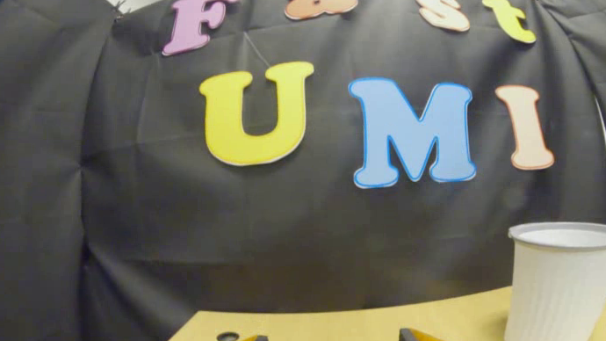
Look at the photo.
> How far apart, point to point, are the point at (551, 318) and the bin at (560, 291)? A rough figure will do.
Around 0.06 meters.
> So how far away from us is the bin at (560, 291) in this picture? A rough figure will do.
Around 0.26 meters.
> Distance from camera: which is greater, the point at (338, 51) or the point at (450, 333)?
The point at (338, 51).
> How far from the camera would you say the point at (124, 79) is? A rough figure will do.
Around 0.83 meters.
> Quick one: depth of the point at (109, 229)? A rough figure will do.
Around 0.74 meters.
> Find the distance between the point at (407, 97) and the camera. A rough figure will do.
Around 0.74 meters.
> Give the depth of the point at (551, 318) relative to the camera. A rough figure will do.
Around 0.25 meters.
> Please compute the straight-line distance between the point at (407, 97) and the point at (124, 79). A rough figure will do.
Around 0.95 meters.
